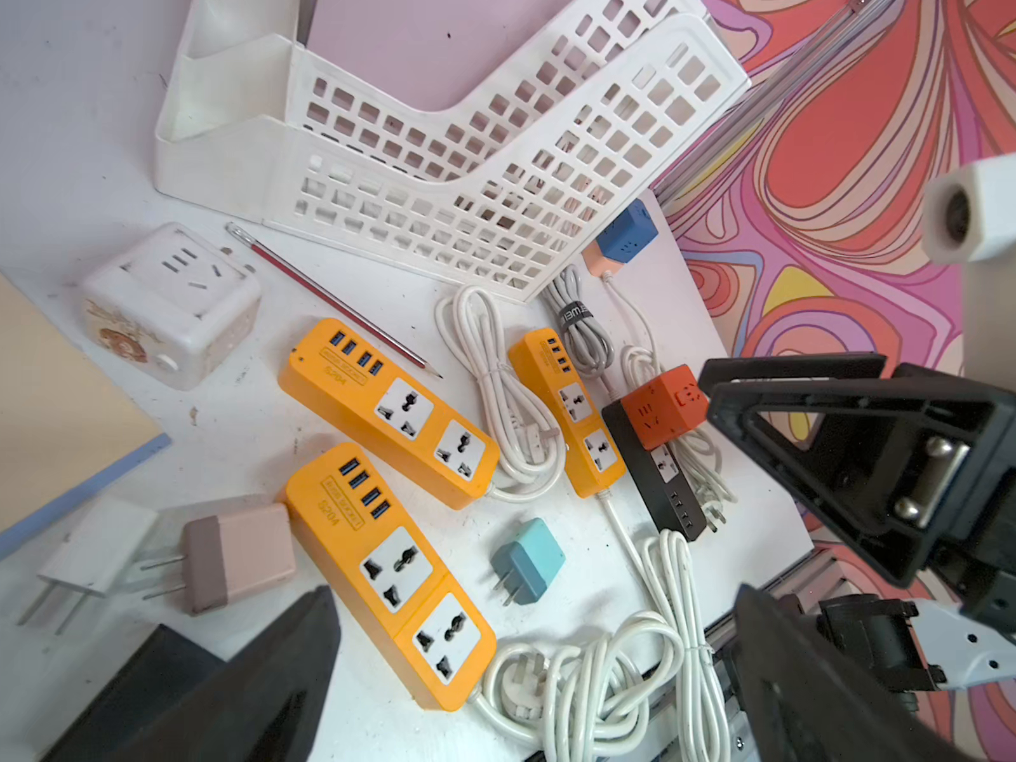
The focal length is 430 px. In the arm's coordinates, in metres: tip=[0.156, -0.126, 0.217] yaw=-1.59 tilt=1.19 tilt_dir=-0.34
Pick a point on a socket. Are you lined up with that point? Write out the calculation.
Socket: pixel (340, 376)
Where the gripper would land if lowered straight down: (299, 661)
Offset right in the picture ~ -0.024 m, after correcting for the viewing angle (in raw pixels, the point is right of the landing spot)
Offset up in the picture ~ 0.149 m
Picture right, in the arm's axes = (cos(yaw), sin(yaw)) = (cos(-1.59), sin(-1.59)) = (-0.019, -1.000)
Picture up, in the arm's axes = (-sin(yaw), cos(yaw)) = (1.000, -0.019)
Move = offset right * picture right + offset up * picture up = -0.024 * (-0.019, -1.000) + 0.149 * (1.000, -0.019) = (0.149, 0.021) m
Goal = tip + move = (0.156, -0.126) + (0.149, 0.021) = (0.305, -0.105) m
Distance to move = sqrt(0.149**2 + 0.021**2) = 0.150 m
Lined up (within 0.02 m)? 0.150 >= 0.02, so no
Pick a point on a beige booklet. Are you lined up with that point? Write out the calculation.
Beige booklet: pixel (31, 432)
Where the gripper would land if lowered straight down: (299, 661)
Offset right in the picture ~ -0.146 m
Offset up in the picture ~ 0.084 m
Picture right, in the arm's axes = (cos(yaw), sin(yaw)) = (cos(-1.59), sin(-1.59)) = (-0.019, -1.000)
Picture up, in the arm's axes = (-sin(yaw), cos(yaw)) = (1.000, -0.019)
Move = offset right * picture right + offset up * picture up = -0.146 * (-0.019, -1.000) + 0.084 * (1.000, -0.019) = (0.087, 0.144) m
Goal = tip + move = (0.156, -0.126) + (0.087, 0.144) = (0.243, 0.018) m
Distance to move = sqrt(0.087**2 + 0.144**2) = 0.168 m
Lined up (within 0.02 m)? 0.168 >= 0.02, so no
